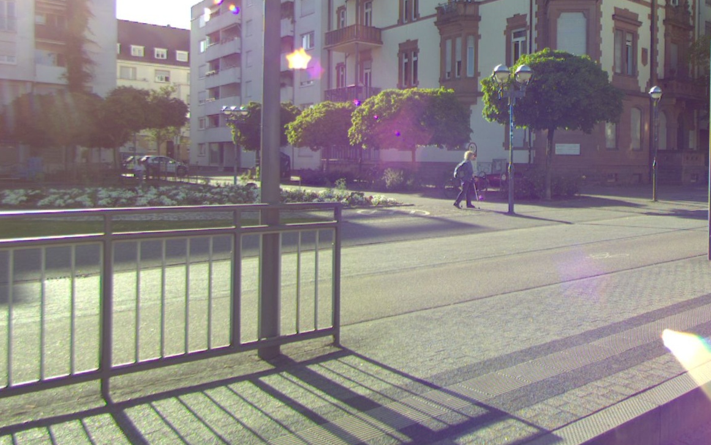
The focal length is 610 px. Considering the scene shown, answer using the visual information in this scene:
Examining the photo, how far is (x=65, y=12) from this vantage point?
159ft

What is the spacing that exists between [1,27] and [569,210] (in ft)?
142

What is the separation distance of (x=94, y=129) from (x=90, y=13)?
16.5m

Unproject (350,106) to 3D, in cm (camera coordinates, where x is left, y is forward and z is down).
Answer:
(22, 3342, -612)

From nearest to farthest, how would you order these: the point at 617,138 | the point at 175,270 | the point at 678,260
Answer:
the point at 678,260, the point at 175,270, the point at 617,138

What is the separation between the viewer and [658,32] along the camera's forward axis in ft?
100.0

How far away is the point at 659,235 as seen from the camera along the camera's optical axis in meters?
10.1

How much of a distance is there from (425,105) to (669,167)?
14655 mm

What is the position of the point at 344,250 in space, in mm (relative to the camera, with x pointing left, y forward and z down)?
(147, 9919, 424)

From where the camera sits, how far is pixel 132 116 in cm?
2973

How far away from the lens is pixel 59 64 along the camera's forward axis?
5070 cm

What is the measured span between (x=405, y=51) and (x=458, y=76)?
6.67 m

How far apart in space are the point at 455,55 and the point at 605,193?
1419 centimetres

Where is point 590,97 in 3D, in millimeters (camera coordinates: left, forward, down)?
(-7591, 18607, -3866)

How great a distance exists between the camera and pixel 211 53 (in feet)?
210

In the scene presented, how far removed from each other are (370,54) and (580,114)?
22487mm

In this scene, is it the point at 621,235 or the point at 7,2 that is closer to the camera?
the point at 621,235

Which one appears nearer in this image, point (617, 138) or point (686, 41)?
point (617, 138)

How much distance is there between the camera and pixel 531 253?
851cm

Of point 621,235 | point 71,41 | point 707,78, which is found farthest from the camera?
point 71,41

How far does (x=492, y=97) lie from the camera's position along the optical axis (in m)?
20.4

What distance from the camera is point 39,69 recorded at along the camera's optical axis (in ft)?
152

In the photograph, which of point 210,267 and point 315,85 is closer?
point 210,267
